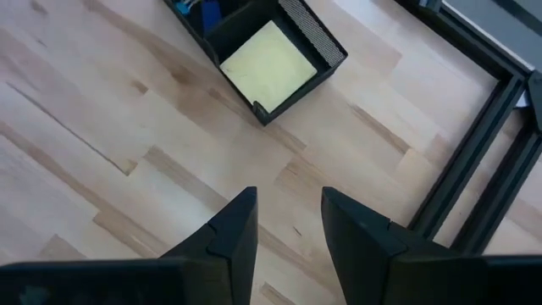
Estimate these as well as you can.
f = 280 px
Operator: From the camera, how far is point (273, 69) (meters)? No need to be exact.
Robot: It's about 0.31 meters away.
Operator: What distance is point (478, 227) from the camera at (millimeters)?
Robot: The camera is 303 millimeters from point (478, 227).
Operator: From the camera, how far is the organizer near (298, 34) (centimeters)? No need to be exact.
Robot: It's about 31 centimeters away.
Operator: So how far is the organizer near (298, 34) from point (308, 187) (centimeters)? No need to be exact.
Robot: approx 17 centimeters
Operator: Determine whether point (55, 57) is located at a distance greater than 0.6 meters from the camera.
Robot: no
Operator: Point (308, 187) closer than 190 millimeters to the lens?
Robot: no
